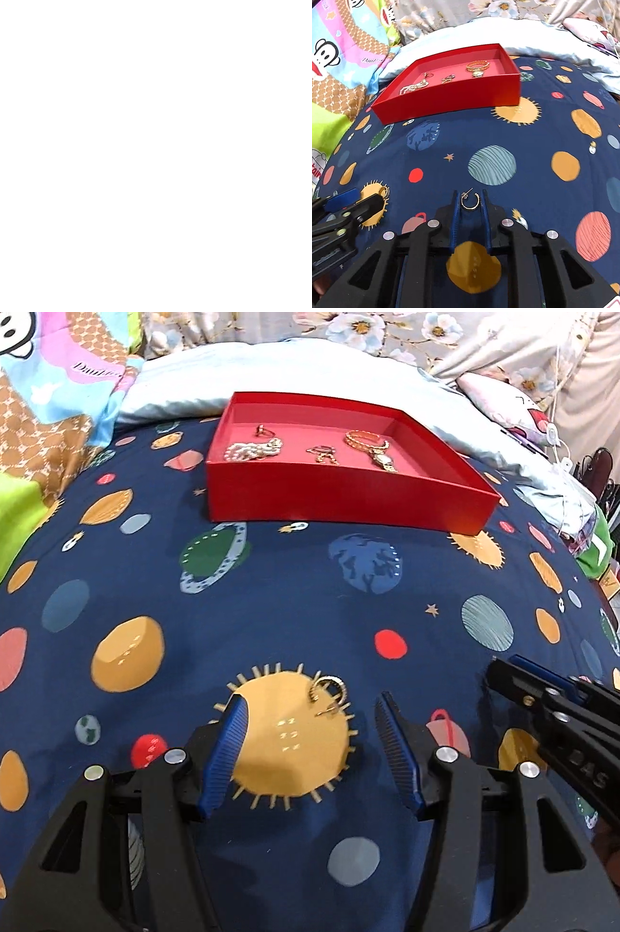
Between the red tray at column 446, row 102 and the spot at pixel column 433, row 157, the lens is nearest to the spot at pixel column 433, row 157.
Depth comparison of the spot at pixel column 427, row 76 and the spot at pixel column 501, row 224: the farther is the spot at pixel column 427, row 76.
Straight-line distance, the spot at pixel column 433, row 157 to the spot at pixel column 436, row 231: 0.110 metres.
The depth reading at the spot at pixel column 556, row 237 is 0.060 metres.
